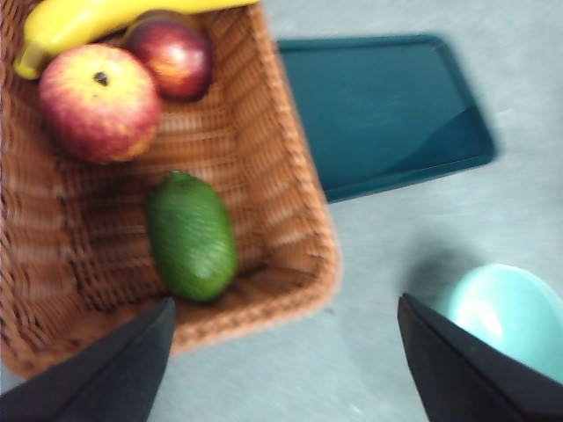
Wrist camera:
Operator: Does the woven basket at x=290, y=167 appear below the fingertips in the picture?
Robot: No.
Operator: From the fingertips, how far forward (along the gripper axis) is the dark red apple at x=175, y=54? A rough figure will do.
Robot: Approx. 7 in.
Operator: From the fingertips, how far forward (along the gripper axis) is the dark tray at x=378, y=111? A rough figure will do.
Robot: Approx. 12 in.
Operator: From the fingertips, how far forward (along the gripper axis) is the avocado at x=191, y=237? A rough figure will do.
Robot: Approx. 5 in.
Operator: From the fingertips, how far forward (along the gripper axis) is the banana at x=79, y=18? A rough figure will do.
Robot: Approx. 8 in.
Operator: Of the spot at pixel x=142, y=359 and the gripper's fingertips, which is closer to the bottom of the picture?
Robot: The spot at pixel x=142, y=359.
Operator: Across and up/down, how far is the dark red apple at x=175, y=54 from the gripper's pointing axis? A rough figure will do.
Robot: Left by 3 in and up by 3 in.
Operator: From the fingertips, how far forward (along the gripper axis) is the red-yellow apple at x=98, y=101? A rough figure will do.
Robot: Approx. 5 in.
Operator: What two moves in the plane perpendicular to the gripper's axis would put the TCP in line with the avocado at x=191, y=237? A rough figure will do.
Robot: Left by 2 in and down by 1 in.
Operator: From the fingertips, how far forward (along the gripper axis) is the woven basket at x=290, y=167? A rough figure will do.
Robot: Approx. 7 in.
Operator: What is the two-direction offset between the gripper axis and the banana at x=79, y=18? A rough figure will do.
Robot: Left by 6 in and up by 4 in.
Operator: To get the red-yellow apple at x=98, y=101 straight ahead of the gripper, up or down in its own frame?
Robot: Up.
